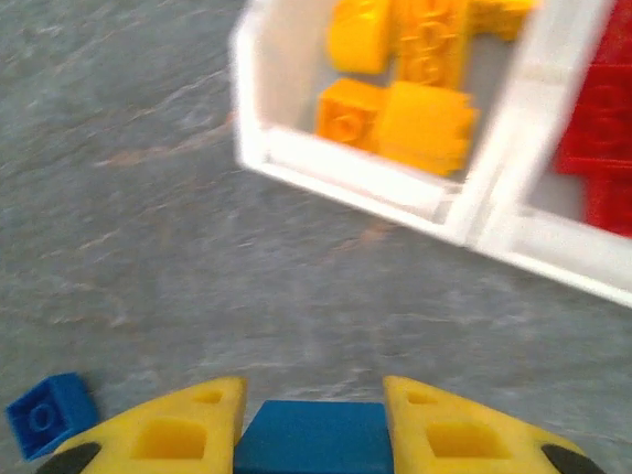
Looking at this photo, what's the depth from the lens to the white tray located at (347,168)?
197 mm

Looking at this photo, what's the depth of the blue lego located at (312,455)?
71 mm

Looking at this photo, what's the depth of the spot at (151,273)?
255 mm

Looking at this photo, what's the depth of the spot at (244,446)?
72 mm

